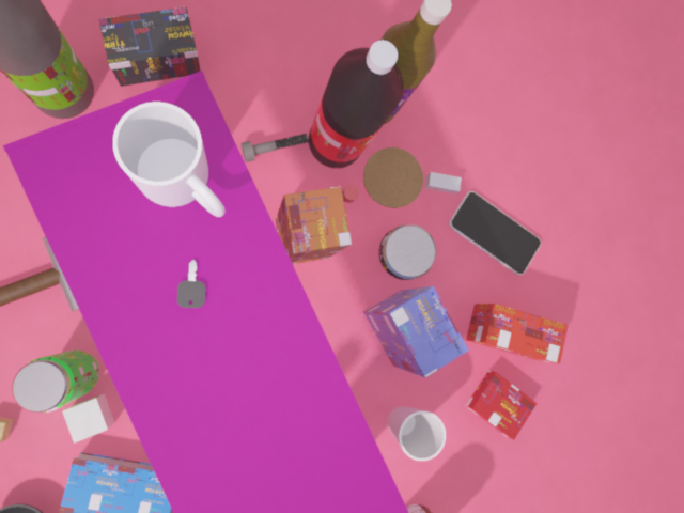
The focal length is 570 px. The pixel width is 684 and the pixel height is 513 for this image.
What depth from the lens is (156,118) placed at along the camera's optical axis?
491 mm

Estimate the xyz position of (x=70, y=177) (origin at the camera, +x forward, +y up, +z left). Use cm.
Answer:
(53.7, 7.4, 25.6)

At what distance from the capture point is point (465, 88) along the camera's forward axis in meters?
0.946

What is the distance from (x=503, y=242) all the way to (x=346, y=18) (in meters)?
0.442

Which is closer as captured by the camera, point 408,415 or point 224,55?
point 408,415

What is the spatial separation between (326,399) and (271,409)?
5.4cm

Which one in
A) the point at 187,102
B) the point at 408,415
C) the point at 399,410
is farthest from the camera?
the point at 399,410

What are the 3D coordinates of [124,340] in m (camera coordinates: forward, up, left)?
(0.532, -0.078, 0.203)

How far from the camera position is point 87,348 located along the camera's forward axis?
31.83 inches

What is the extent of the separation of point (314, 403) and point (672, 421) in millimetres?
715

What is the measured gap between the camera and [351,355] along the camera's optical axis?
2.860 ft

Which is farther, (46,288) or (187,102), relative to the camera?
(46,288)

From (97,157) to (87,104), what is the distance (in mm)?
343

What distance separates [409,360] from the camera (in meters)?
0.756

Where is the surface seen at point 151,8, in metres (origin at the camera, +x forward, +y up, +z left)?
(0.869, 0.379, 0.291)

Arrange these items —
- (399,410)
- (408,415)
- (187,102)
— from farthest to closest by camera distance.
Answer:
(399,410)
(408,415)
(187,102)

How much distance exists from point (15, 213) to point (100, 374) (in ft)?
0.850

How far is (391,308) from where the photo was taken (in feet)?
2.451

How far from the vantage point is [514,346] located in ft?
2.749

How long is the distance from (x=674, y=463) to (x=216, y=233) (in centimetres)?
86.2

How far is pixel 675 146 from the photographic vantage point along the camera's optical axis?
1.004 meters

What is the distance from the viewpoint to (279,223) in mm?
809

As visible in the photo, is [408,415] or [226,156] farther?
[408,415]
